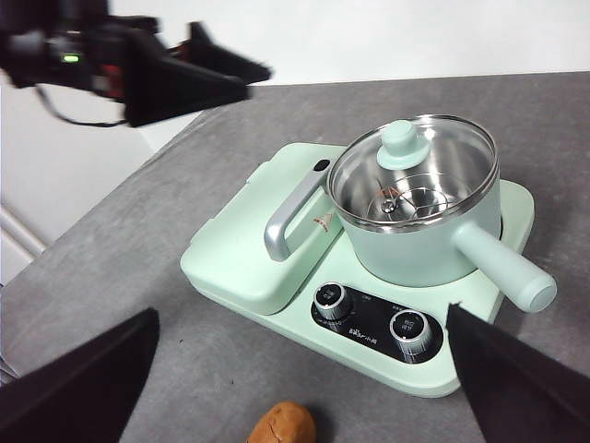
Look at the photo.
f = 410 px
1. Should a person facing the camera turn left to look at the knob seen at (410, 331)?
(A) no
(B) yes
B
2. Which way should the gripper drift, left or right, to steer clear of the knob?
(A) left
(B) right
A
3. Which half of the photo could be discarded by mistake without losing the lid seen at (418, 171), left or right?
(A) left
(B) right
A
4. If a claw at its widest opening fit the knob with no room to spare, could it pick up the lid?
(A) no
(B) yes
A
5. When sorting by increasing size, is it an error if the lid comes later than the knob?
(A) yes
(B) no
B
